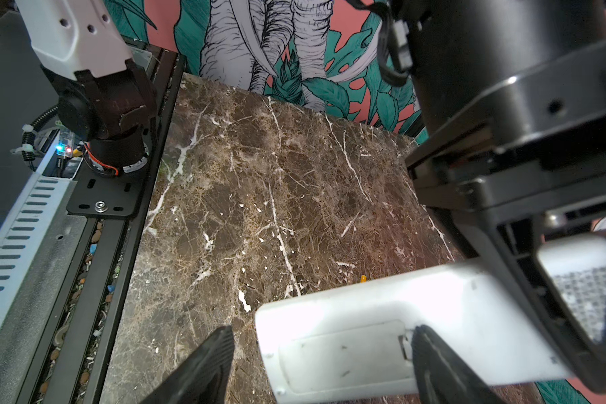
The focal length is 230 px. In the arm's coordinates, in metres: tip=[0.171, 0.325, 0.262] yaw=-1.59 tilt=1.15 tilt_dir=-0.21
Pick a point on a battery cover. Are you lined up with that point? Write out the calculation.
Battery cover: pixel (344, 360)
Where the gripper would land if lowered straight down: (307, 343)
Gap right in the picture ≈ 0.016 m
Gap up in the picture ≈ -0.007 m
Picture right, in the arm's axes = (cos(yaw), sin(yaw)) = (cos(-1.59), sin(-1.59)) = (-0.019, -1.000)
Picture up, in the arm's axes = (-sin(yaw), cos(yaw)) = (1.000, -0.019)
Move = gap right · picture right + gap up · picture up = 0.016 · (-0.019, -1.000) + (-0.007) · (1.000, -0.019) = (-0.007, -0.016) m
Goal = tip + move = (0.171, 0.325) + (-0.007, -0.016) = (0.164, 0.309) m
Distance to move = √((-0.007)² + (-0.016)²) = 0.017 m
Lined up (within 0.02 m)? 0.017 < 0.02, so yes
